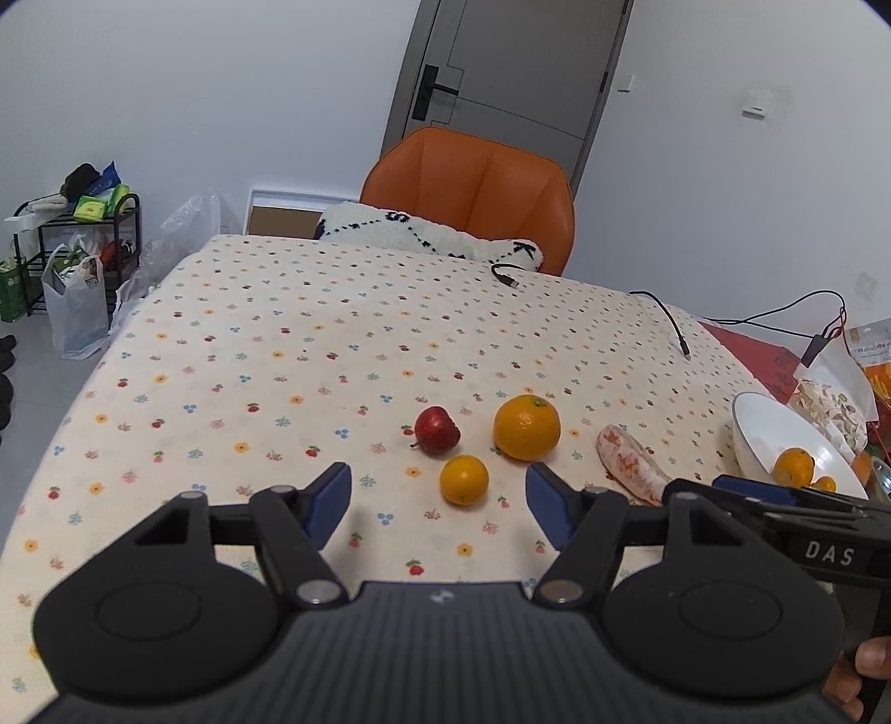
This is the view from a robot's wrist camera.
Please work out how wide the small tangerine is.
24mm
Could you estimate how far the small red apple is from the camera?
215mm
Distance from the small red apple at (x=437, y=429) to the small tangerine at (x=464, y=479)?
34mm
